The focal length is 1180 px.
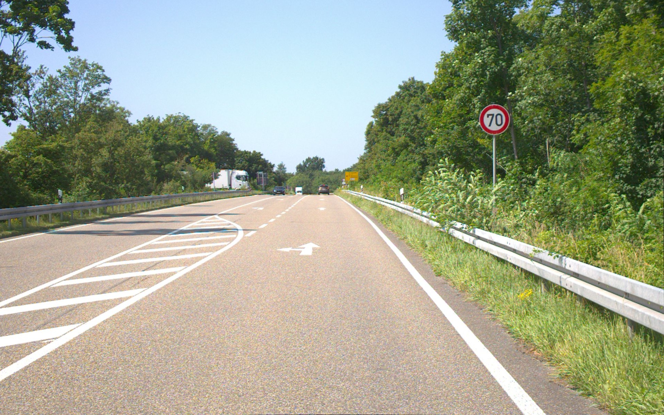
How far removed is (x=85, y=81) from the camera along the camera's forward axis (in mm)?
76409

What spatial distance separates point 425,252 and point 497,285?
10.3 meters

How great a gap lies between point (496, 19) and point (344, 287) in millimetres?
26313

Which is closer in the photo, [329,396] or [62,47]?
[329,396]

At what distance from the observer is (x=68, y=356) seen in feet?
34.1

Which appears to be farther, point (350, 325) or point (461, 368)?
point (350, 325)

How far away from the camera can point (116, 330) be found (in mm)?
12126

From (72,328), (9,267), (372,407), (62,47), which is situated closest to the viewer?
(372,407)

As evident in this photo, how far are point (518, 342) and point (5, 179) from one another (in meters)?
45.6

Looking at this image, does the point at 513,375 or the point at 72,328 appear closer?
the point at 513,375

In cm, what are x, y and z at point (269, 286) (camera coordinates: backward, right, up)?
(-1738, -88, -121)

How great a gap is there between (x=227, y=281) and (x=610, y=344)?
987 cm

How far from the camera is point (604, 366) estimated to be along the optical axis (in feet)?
26.9

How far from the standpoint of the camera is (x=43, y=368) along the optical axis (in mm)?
9653

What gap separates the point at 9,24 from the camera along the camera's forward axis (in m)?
44.5

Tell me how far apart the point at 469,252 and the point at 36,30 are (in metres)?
36.5

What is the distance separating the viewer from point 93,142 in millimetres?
71288

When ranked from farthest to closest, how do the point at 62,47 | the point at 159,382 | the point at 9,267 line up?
1. the point at 62,47
2. the point at 9,267
3. the point at 159,382

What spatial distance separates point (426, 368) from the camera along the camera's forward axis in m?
9.67

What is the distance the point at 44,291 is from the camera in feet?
53.9

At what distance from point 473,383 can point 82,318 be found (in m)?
5.69

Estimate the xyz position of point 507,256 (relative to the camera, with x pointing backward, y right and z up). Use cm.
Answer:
(-1643, 247, -73)

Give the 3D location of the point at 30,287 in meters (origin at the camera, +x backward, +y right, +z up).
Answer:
(-17.15, -4.34, -1.21)
